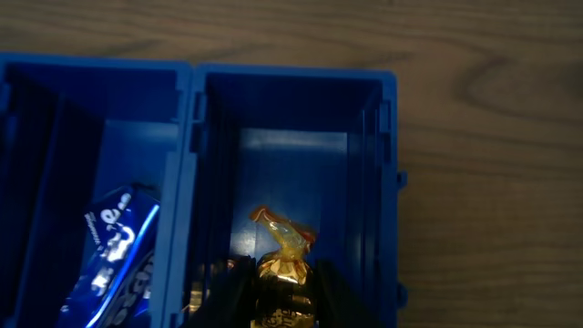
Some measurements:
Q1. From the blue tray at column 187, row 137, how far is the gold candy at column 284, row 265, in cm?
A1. 8.9cm

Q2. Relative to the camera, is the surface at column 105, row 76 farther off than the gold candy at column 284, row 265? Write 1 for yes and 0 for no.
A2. 1

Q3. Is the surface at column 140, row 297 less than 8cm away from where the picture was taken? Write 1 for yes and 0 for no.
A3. 0

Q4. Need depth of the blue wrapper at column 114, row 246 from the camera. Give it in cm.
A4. 17.1cm

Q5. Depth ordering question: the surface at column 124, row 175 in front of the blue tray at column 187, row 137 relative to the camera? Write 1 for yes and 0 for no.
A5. 0

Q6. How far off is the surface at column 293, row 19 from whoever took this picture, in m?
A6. 0.248m

